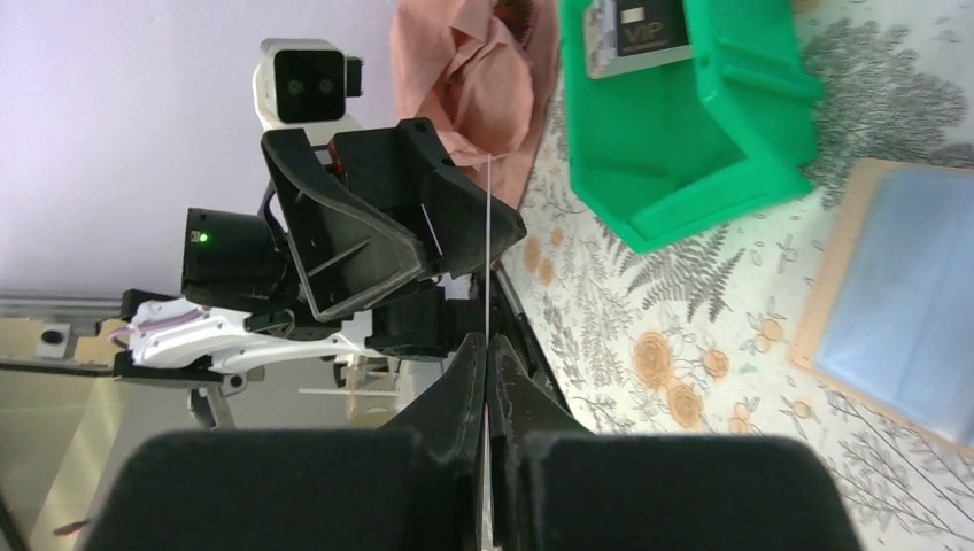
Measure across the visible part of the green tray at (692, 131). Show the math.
Real size ≈ 13.6 cm
Edge pixels: (567, 126), (813, 126)
Size in the image = 813 - 567 = 246 px
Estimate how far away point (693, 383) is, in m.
0.32
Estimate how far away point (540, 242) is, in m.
0.52
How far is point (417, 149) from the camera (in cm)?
28.9
